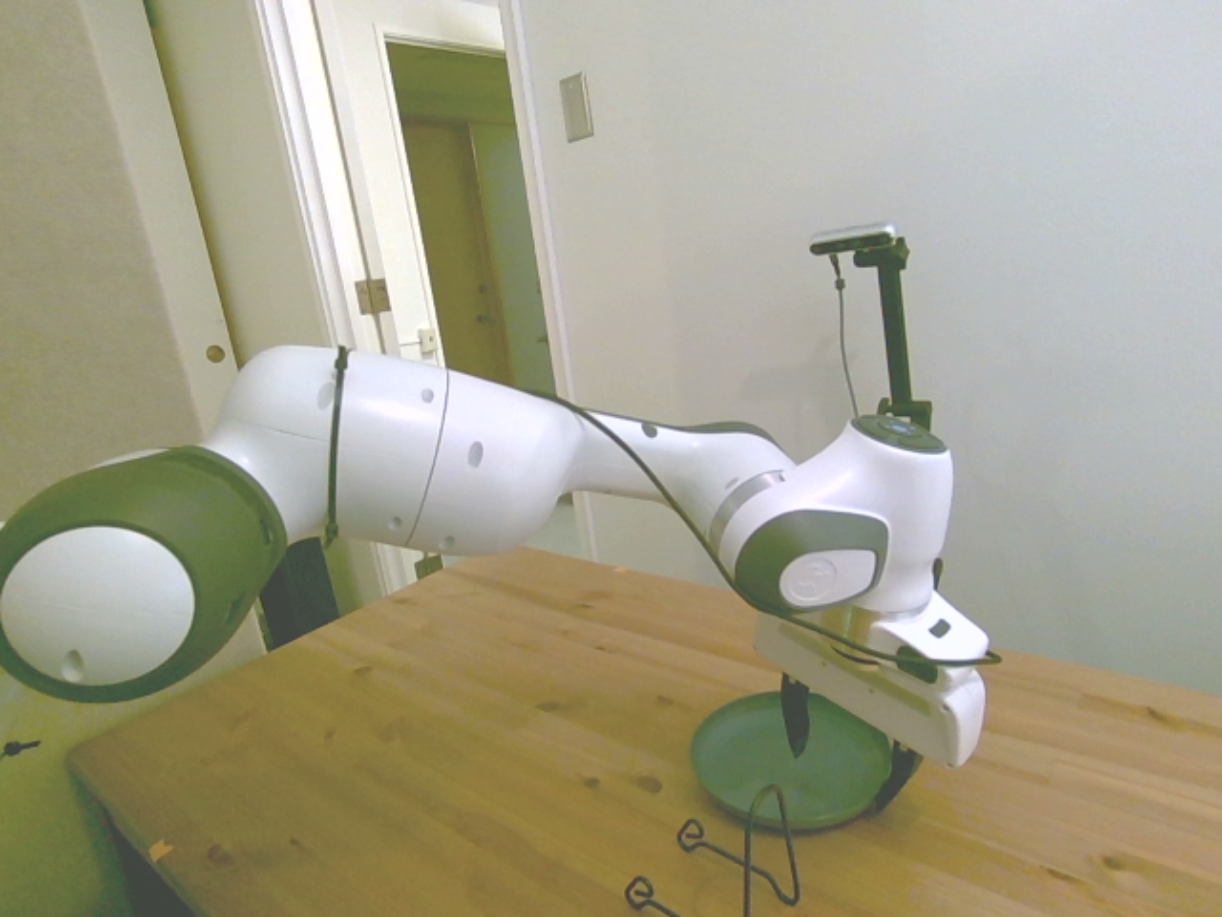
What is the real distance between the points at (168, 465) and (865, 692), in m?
0.518
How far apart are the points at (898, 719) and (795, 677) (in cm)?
10.2
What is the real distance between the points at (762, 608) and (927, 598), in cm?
13.5
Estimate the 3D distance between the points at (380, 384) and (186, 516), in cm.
11.3
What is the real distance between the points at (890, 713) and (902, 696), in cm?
2.0
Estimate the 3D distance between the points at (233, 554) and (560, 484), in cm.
17.9
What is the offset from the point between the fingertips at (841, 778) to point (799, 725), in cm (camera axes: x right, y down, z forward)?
-3.7, -4.7, 0.4
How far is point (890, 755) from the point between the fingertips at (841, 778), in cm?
8.3
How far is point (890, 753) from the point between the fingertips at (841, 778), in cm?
8.5
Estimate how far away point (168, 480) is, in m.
0.329
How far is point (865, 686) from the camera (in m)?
0.599
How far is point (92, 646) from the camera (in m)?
0.297
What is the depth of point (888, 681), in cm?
58.3
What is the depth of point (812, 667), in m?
0.636
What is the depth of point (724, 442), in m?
0.578
